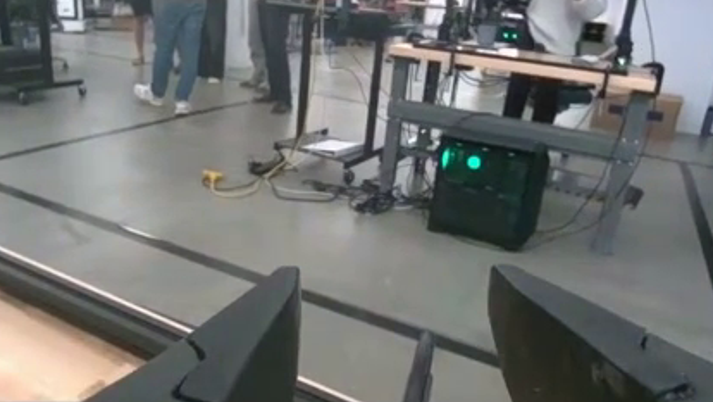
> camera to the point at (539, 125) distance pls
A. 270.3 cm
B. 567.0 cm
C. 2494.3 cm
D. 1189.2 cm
A. 270.3 cm
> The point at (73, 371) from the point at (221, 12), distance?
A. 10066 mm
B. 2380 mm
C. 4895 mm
C. 4895 mm
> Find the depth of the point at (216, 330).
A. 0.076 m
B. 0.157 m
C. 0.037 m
A. 0.076 m
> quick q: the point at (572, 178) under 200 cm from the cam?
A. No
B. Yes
A. No
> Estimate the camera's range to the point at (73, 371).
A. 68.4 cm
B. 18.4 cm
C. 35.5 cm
C. 35.5 cm
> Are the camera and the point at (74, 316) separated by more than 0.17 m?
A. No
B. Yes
B. Yes
